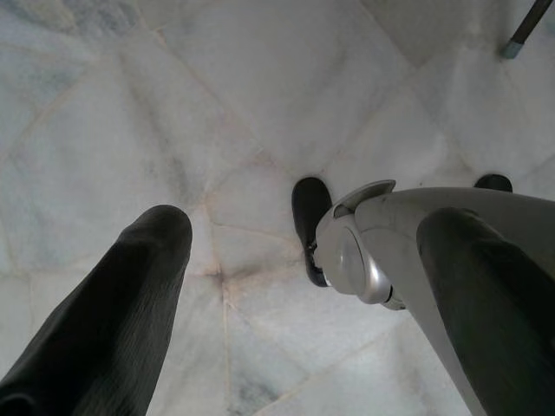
Question: Checking: how far is the spot at (253, 92) from my camera right now (cm)? Digits only.
Answer: 58.7

Question: How far from the spot at (133, 95) is the spot at (253, 92) (cm)? Digits only.
Answer: 20.2

Question: Distance between the spot at (464, 237) and the spot at (355, 277) please
I need it in cm. Digits only.
Answer: 19.5

Question: please estimate depth for the spot at (261, 332)
I need it in cm. Digits only.
Answer: 62.6

Question: The spot at (464, 237): less than 20 centimetres from camera? (Y/N)
Answer: Y

Question: How far does the spot at (262, 373) sit from the spot at (261, 332) (cm)? Digits only.
Answer: 7.7

